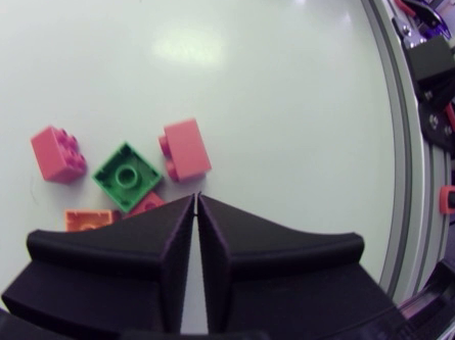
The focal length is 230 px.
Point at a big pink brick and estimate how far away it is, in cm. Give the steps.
Pixel: (180, 142)
Edges: (174, 123), (192, 177)
Size in pixels = √((192 - 174)² + (177 - 123)²) = 57 px
Physical size ≈ 3.2 cm
Distance = focal length · physical size / size in pixels = 230 · 3.2 / 57 = 12.9 cm
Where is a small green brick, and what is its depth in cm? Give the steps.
Pixel: (126, 177)
Edges: (108, 159), (144, 195)
Size in pixels = √((144 - 108)² + (195 - 159)²) = 51 px
Physical size ≈ 3.1 cm
Distance = focal length · physical size / size in pixels = 230 · 3.1 / 51 = 14.0 cm
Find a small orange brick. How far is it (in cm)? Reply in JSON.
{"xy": [83, 219], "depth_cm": 12.6}
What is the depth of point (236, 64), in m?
0.18
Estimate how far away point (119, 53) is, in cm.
17.9
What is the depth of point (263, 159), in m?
0.16
